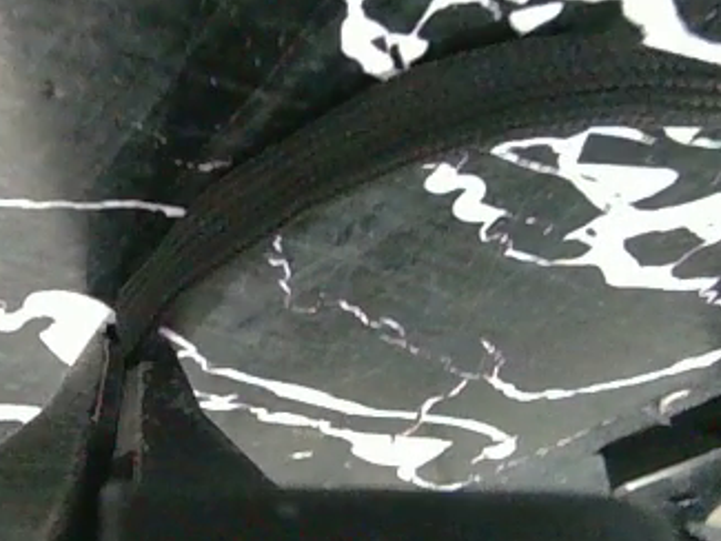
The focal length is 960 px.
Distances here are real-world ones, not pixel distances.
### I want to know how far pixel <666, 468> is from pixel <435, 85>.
That's roughly 0.121 m.

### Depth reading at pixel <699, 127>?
0.116 m or so.

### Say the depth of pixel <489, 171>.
The camera is 0.118 m from pixel <489, 171>.

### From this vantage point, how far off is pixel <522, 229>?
0.129 m or so.

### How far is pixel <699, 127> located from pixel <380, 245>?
Approximately 0.039 m.

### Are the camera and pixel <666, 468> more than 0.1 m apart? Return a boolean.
true

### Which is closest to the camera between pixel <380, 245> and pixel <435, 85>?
Closer: pixel <435, 85>

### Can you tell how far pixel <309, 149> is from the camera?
The camera is 0.108 m from pixel <309, 149>.

